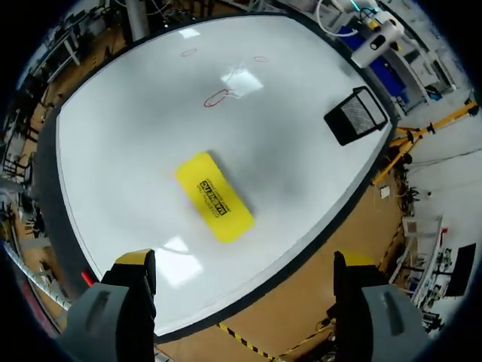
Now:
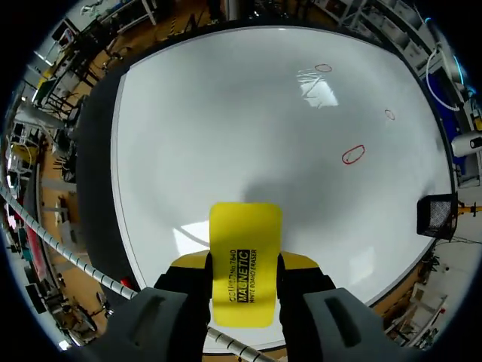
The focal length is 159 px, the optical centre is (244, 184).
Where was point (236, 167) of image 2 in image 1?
[126, 142]
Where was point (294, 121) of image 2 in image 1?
[161, 96]
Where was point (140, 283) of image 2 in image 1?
[92, 266]
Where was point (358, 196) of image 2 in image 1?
[228, 125]
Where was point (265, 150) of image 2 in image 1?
[143, 123]
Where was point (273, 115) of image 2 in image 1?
[147, 99]
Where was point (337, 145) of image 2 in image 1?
[198, 98]
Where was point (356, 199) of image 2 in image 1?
[227, 128]
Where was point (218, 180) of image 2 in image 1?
[117, 154]
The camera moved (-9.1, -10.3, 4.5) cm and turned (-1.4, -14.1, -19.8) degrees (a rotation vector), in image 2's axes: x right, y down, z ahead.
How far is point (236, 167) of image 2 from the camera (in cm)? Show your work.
Same point in image 1: (126, 142)
Lens distortion: too large to triangulate
Depth ≈ 18.2 cm
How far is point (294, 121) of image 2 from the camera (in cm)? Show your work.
Same point in image 1: (161, 96)
Lens distortion: too large to triangulate
Depth ≈ 18.6 cm
